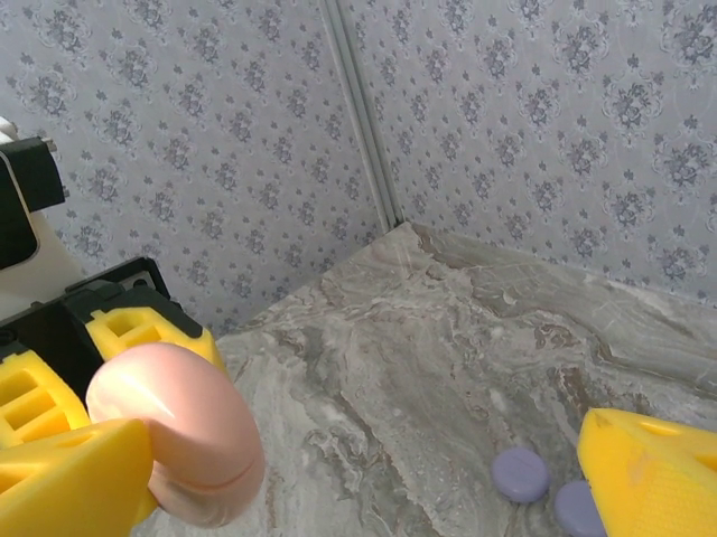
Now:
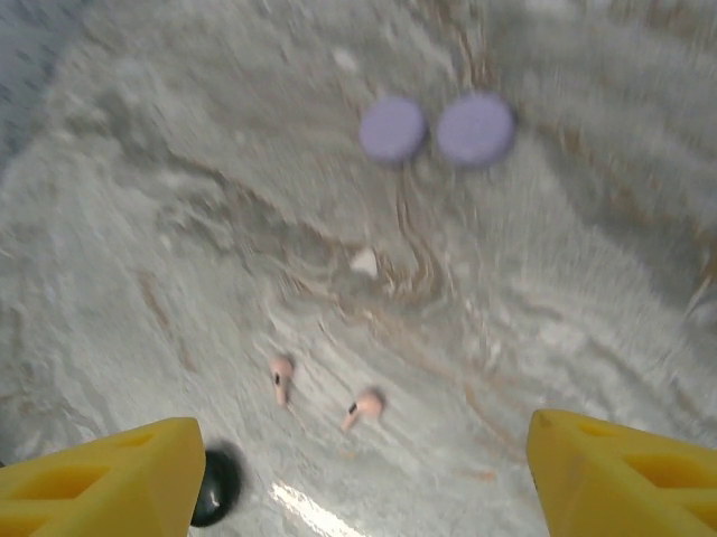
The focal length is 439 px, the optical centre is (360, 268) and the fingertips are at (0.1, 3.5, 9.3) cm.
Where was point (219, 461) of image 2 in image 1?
out of view
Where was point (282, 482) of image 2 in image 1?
out of view
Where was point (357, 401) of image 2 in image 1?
out of view
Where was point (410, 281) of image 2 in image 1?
out of view
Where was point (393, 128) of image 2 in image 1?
[521, 472]
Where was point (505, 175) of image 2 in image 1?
out of view
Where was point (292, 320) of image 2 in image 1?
out of view
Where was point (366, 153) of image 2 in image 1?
[493, 480]
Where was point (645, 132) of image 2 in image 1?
out of view
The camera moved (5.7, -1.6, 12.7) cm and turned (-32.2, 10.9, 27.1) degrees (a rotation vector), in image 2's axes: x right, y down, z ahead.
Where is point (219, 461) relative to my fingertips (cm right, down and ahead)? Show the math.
In image 1: out of view, so can't triangulate
Estimated depth ~ 30.4 cm
Right of the camera ~ -9.9 cm
Down from the camera ~ 13.5 cm
Offset = (right, down, depth) - fingertips = (-9.9, 13.5, 30.4) - (0.1, 3.5, 9.3) = (-10.0, 10.0, 21.1) cm
Between the fingers? no
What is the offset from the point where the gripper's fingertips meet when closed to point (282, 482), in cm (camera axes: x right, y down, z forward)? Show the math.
In image 1: out of view, so can't triangulate
Estimated depth ~ 29.1 cm
Right of the camera = (x - centre x) * depth / focal length = (282 - 360) * 29.1 / 439 = -5.2 cm
Down from the camera = (y - centre y) * depth / focal length = (482 - 268) * 29.1 / 439 = 14.2 cm
Offset = (right, down, depth) - fingertips = (-5.2, 14.2, 29.1) - (0.1, 3.5, 9.3) = (-5.3, 10.7, 19.8) cm
Between the fingers? no
